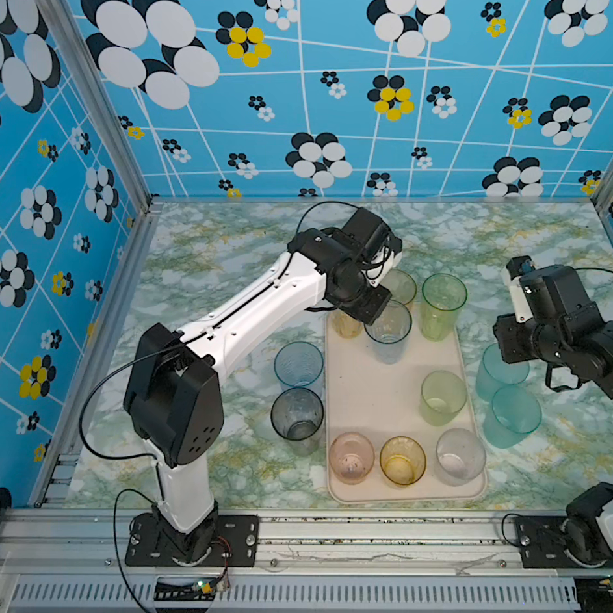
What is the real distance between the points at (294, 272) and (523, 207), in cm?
84.0
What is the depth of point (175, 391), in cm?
46.0
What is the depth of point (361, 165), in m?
1.198
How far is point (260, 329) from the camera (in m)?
0.526
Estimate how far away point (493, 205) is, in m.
1.235
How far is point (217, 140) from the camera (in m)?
1.141
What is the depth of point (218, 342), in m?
0.486
